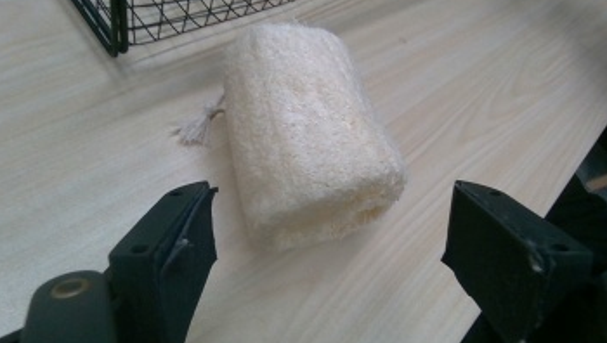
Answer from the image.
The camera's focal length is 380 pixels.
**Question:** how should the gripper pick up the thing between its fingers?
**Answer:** Gentle squeeze from both sides

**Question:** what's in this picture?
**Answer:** A cream loofah sponge with a short string lies on a light wood-grain table between two dark gripper fingers, with part of a black wire basket behind it.

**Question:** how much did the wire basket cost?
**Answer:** Can't tell its price from a photo.

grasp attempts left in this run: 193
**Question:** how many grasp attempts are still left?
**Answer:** There are 193 grasp attempts left.

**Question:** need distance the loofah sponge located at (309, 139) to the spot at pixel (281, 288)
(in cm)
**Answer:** 7.1 centimetres.

